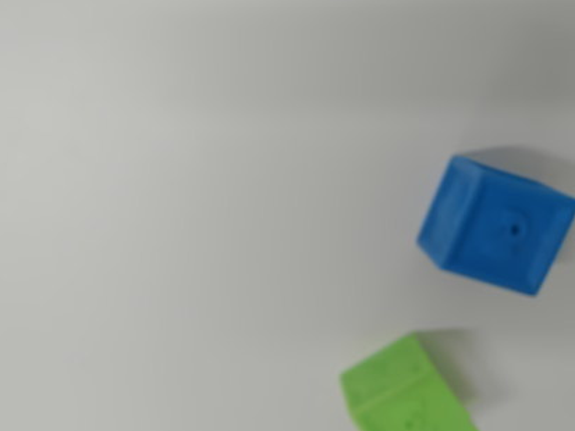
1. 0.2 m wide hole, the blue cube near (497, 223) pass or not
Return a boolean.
true
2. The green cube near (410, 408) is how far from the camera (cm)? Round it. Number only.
40
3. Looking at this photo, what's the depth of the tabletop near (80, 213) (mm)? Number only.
421
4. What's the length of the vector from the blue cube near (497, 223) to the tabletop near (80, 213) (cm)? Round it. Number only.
23
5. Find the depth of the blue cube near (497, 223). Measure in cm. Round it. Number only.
36
